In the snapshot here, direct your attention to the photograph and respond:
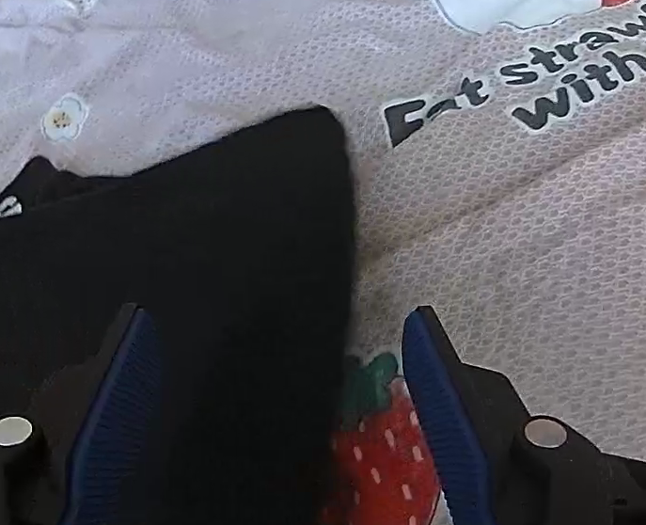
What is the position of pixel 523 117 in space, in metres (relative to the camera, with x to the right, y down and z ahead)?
(0.085, -0.059, 0.228)

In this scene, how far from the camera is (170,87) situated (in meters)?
0.317

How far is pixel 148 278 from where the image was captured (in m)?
0.217

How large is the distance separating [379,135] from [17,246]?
0.545ft

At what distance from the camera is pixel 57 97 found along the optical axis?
35.2cm

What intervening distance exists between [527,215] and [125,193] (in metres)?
0.166

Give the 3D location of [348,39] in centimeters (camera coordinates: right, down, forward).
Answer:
(1.5, -11.8, 29.1)

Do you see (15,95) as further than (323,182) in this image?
Yes

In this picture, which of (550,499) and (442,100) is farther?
(442,100)

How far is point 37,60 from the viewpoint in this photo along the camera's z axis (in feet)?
1.313

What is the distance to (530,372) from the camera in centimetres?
17.7

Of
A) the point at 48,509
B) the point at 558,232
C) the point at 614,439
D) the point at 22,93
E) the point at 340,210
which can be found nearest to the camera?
the point at 48,509

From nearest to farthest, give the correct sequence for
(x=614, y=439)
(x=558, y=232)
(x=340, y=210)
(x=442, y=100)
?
(x=614, y=439)
(x=558, y=232)
(x=340, y=210)
(x=442, y=100)

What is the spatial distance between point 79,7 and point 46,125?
6.97 inches

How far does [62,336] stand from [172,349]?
0.050m

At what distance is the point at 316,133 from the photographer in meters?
0.244

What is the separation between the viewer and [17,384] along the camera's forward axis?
20.6 centimetres

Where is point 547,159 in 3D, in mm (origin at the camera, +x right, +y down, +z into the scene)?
(90, -38, 214)

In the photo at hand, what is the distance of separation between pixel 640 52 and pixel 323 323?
0.621 feet

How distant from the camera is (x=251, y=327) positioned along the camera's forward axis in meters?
0.202

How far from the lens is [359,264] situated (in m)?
0.218

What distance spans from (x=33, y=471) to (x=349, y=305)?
0.141 meters
